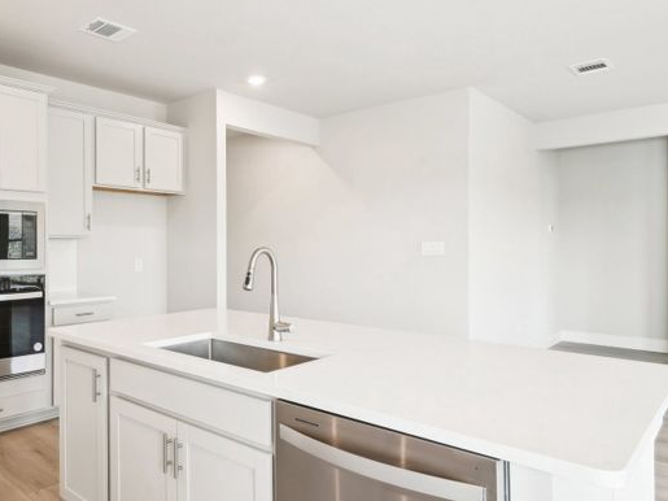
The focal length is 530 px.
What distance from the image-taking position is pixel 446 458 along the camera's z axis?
1.22 m

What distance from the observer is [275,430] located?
1502 mm

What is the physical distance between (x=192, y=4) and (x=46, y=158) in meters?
1.51

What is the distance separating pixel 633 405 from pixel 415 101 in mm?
4121

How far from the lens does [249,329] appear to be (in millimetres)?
2410

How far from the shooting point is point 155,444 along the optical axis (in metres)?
1.83

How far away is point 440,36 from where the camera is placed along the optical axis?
3.68 metres

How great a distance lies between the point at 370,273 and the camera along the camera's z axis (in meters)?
5.45

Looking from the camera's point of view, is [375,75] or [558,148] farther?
[558,148]

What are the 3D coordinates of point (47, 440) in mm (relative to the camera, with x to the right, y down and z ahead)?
(-1876, 1250, 3199)

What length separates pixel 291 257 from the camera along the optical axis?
5.98 metres

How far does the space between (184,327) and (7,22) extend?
2.28 m

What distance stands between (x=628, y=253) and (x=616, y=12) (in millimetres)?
4199

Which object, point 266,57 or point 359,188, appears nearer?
point 266,57

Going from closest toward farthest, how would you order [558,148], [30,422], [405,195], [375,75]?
[30,422] → [375,75] → [405,195] → [558,148]

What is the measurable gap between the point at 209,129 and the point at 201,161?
29 cm

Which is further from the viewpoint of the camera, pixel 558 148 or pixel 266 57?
pixel 558 148

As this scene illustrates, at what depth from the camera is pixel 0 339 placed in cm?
314

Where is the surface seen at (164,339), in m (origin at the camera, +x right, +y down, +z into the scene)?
(-0.70, 0.37, 2.08)

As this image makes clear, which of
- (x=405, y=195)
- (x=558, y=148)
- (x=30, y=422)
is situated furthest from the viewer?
(x=558, y=148)

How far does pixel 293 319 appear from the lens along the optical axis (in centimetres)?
256

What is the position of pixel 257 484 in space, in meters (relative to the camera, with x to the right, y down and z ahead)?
(-0.23, 0.69, 1.54)

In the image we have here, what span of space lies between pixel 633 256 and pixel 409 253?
328 centimetres
